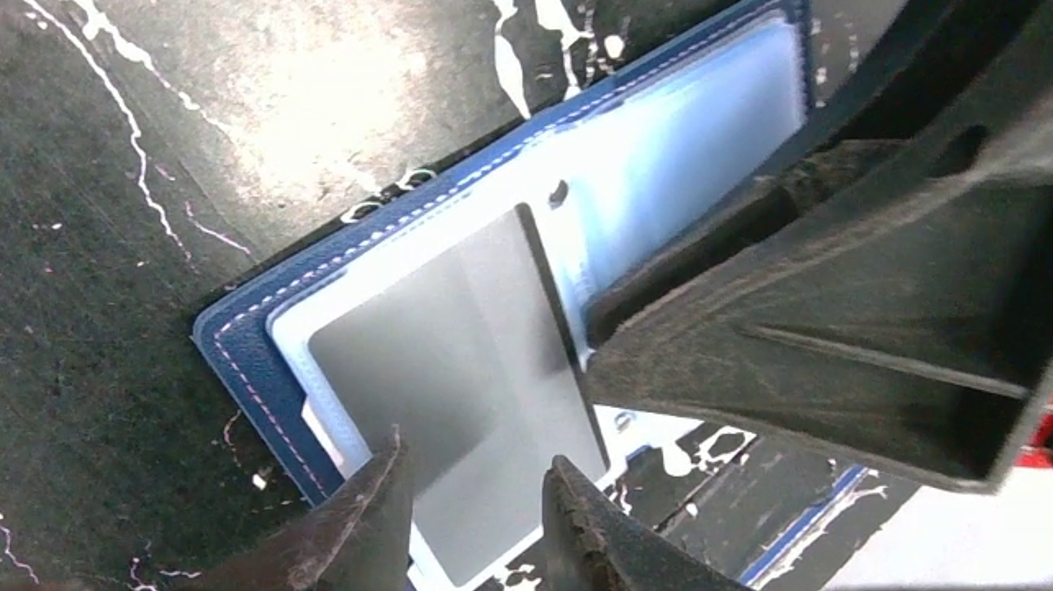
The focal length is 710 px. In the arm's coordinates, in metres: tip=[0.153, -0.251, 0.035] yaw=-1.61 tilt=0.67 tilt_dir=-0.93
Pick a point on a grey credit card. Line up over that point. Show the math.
Grey credit card: at (446, 360)
Where the gripper would land: (434, 425)
Gap right in the image ≈ 0.003 m
Gap up in the image ≈ 0.016 m
Image right, in the arm's axes = (cos(yaw), sin(yaw)) = (cos(-1.61), sin(-1.61)) = (-0.039, -0.999)
Image up, in the arm's axes = (-sin(yaw), cos(yaw)) = (0.999, -0.039)
Move = gap right × image right + gap up × image up = 0.003 × (-0.039, -0.999) + 0.016 × (0.999, -0.039) = (0.016, -0.004) m
Goal = tip + move = (0.153, -0.251) + (0.016, -0.004) = (0.169, -0.255) m
Distance to move = √(0.016² + (-0.004)²) = 0.016 m
Lined up already (within 0.02 m)? 0.016 < 0.02, so yes
